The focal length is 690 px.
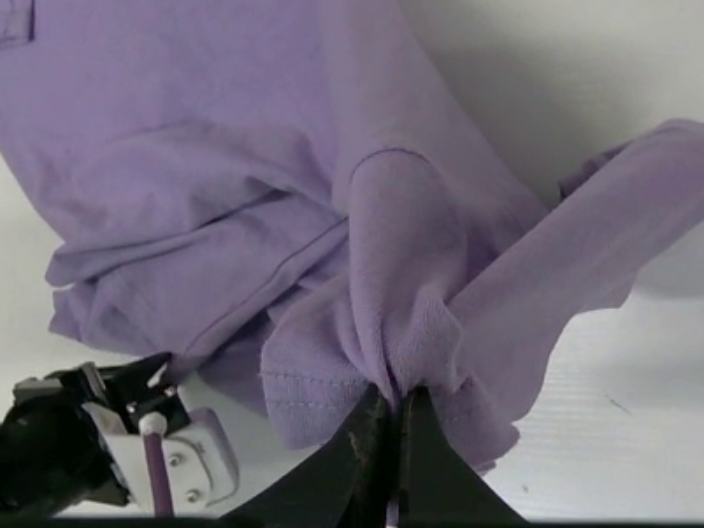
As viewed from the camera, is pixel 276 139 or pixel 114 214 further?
pixel 114 214

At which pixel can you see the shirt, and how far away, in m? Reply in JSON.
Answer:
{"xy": [253, 155], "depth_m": 0.436}

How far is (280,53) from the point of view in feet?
1.43

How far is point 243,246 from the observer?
445 millimetres

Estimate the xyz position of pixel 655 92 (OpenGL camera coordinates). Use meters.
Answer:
(0.152, 0.086, -0.335)

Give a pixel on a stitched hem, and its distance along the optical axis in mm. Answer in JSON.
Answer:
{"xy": [323, 393], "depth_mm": 148}

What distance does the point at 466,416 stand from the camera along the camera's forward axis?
155mm

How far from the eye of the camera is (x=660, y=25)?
0.33 metres

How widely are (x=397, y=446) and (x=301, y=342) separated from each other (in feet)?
0.14

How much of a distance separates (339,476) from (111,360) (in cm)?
47.0

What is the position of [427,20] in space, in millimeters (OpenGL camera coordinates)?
(43, 137, -394)

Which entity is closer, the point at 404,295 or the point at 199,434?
the point at 404,295

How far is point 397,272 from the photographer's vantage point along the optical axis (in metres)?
0.16

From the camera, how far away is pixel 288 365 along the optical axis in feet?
0.49

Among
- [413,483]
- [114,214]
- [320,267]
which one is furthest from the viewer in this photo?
[114,214]

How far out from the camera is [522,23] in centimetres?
36.7

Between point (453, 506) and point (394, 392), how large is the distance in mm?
57

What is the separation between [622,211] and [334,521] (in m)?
0.17

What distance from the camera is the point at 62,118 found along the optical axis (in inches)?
21.24
